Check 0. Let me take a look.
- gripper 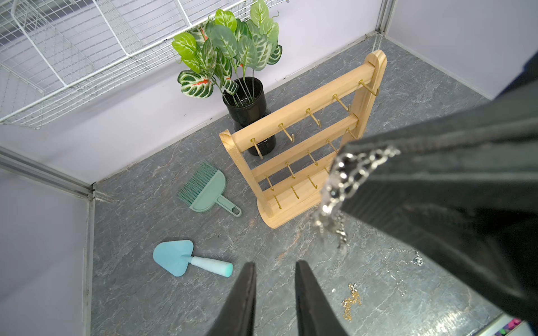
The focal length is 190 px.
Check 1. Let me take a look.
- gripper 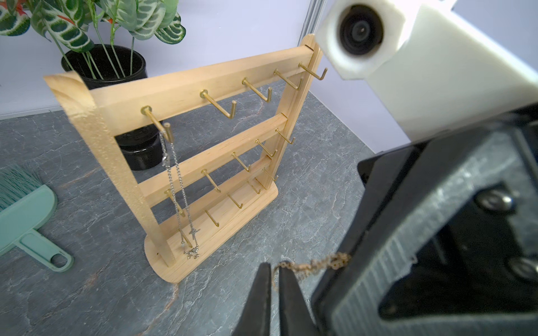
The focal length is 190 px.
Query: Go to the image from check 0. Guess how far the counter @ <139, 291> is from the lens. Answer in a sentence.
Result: I'd say 17.1 inches.
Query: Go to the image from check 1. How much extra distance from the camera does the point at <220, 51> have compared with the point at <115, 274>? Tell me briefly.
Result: By about 11.8 inches.
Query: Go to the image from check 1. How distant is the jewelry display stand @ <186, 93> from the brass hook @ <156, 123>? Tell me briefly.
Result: Looks like 1.2 inches.
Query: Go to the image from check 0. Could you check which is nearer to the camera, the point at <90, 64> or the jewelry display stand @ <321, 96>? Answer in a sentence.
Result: Pretty sure it's the jewelry display stand @ <321, 96>.
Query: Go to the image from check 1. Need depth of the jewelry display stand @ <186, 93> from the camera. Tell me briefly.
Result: 5.1 inches, roughly.
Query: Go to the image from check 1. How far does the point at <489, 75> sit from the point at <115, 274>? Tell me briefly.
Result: Around 16.1 inches.
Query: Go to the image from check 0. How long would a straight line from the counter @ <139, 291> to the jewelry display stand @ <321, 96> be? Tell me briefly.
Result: 21.5 inches
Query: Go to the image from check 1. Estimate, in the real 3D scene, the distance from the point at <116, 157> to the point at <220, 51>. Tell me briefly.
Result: Best guess: 22.1 inches.
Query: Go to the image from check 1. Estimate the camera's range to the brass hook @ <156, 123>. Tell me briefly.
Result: Around 4.4 inches.
